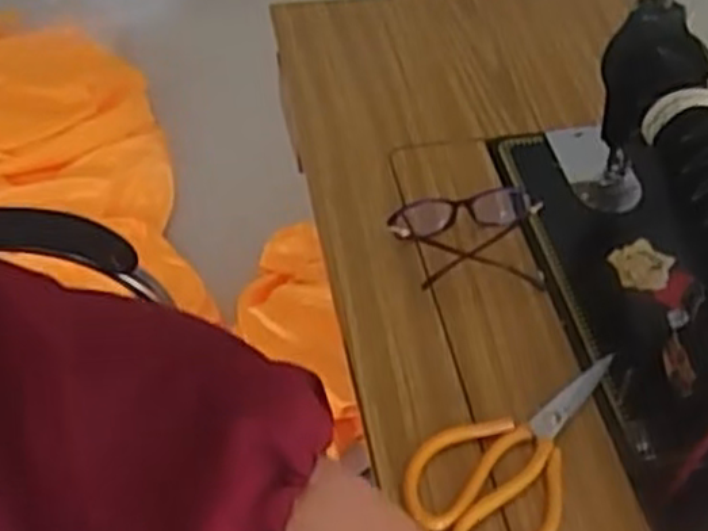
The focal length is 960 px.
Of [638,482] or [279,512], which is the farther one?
[638,482]

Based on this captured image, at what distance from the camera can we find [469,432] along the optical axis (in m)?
0.65

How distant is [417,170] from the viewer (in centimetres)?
85.8

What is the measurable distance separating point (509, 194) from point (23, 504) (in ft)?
1.84

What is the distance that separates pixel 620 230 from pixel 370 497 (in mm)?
583

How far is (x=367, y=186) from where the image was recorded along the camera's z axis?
33.15 inches

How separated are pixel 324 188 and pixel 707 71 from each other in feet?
1.11

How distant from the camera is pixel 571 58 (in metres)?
0.92

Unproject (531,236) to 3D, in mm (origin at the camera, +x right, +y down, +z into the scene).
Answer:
(146, -24, 780)

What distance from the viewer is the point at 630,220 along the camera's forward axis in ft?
2.67

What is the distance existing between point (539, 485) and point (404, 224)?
23.5 cm

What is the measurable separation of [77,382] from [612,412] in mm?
472

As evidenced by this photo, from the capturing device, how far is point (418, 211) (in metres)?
0.78

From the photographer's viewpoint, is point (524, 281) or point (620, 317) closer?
point (524, 281)

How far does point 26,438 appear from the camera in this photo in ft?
0.91

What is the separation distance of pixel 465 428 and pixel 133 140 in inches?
53.09

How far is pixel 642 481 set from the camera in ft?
2.12

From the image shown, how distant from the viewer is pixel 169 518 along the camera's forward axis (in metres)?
0.26

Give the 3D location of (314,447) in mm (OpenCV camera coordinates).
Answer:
(-11, 53, 283)

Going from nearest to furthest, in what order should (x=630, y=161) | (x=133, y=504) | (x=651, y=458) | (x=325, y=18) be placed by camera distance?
(x=133, y=504) < (x=651, y=458) < (x=630, y=161) < (x=325, y=18)

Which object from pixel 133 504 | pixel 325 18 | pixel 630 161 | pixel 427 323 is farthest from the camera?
pixel 325 18

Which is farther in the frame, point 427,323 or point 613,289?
point 613,289

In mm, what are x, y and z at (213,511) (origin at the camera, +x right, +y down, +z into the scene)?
(-35, 62, 252)
